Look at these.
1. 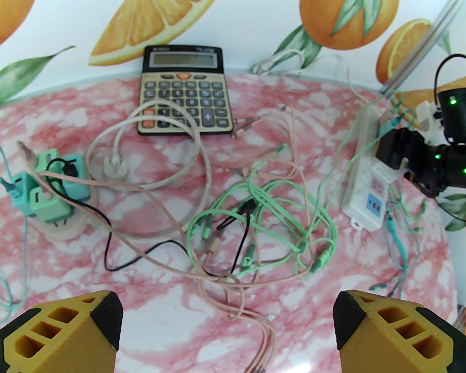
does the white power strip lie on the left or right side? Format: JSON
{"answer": "right"}

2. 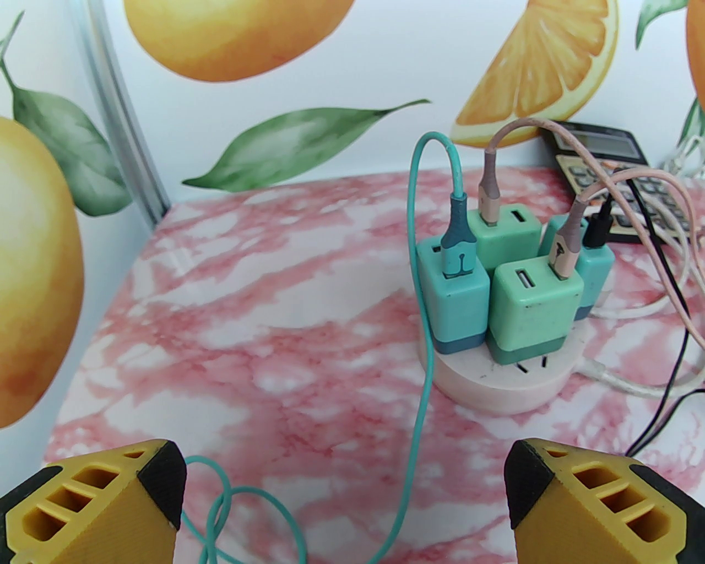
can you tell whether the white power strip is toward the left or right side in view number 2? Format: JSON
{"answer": "right"}

